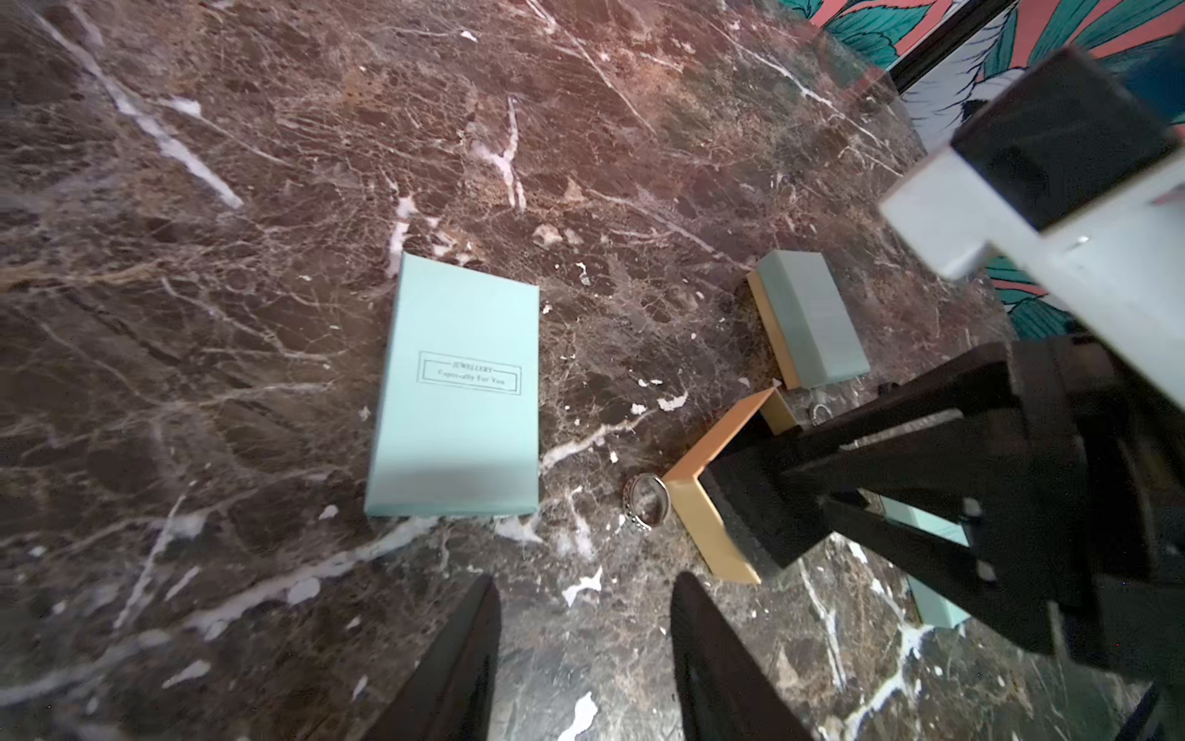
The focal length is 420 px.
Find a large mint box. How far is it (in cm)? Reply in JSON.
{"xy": [454, 456], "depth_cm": 12.9}
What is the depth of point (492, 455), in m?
0.135
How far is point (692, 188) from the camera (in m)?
0.287
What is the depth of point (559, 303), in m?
0.203
